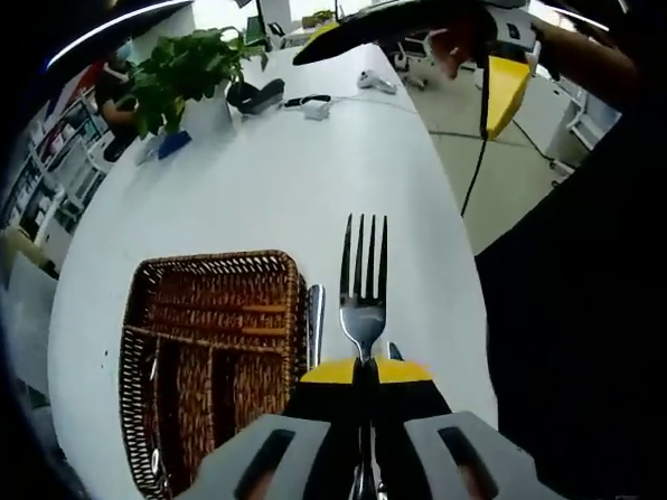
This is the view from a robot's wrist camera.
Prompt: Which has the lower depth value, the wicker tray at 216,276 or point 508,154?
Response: I'd say the wicker tray at 216,276.

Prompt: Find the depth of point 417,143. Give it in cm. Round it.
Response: Point 417,143 sits about 39 centimetres away.

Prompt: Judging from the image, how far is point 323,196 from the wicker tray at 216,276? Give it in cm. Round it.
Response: Straight line: 19 centimetres.

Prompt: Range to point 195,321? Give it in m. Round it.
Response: 0.25 metres.

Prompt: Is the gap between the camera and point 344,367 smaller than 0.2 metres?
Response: Yes.

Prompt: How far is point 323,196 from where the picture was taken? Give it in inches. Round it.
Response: Estimated at 13 inches.

